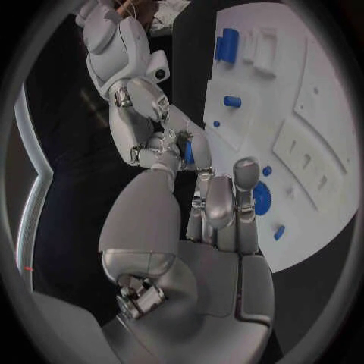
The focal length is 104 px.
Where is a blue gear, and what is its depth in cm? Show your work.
Location: (260, 198)
Edges: (261, 181), (263, 213)
Apparent size = sqrt((263 - 261)^2 + (213 - 181)^2) = 32 px
True size ≈ 5.3 cm
Distance from the camera = focal length * true size / apparent size = 104 * 5.3 / 32 = 17.2 cm
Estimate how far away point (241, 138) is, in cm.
19.0
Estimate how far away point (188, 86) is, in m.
0.347
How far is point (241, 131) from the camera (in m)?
0.183
